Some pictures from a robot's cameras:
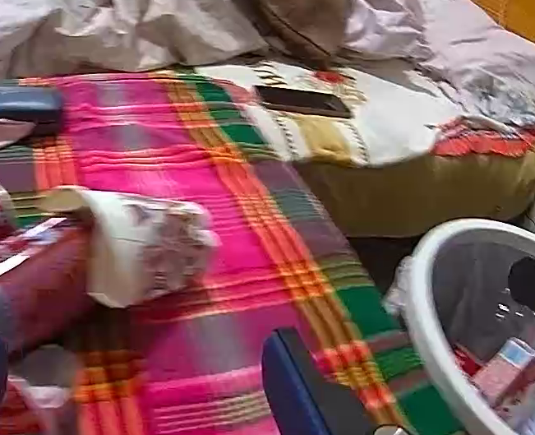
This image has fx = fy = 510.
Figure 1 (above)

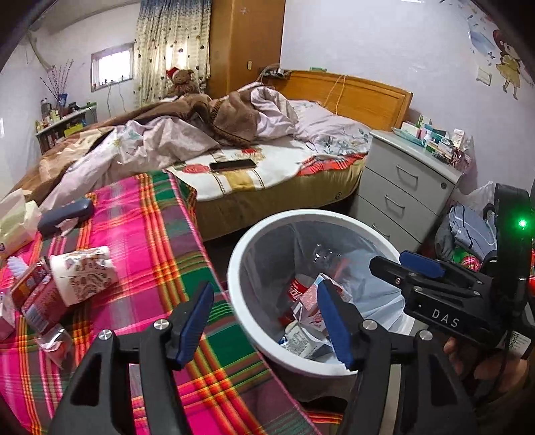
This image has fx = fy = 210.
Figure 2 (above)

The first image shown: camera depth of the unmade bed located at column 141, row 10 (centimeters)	74.6
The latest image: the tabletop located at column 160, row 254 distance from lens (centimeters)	23.7
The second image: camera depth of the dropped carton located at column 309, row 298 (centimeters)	26.6
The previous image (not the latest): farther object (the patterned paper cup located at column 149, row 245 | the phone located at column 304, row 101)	phone
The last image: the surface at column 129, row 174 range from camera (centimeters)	54.7
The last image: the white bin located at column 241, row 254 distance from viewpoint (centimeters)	24.1
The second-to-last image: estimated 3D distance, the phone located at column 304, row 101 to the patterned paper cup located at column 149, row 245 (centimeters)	62.5
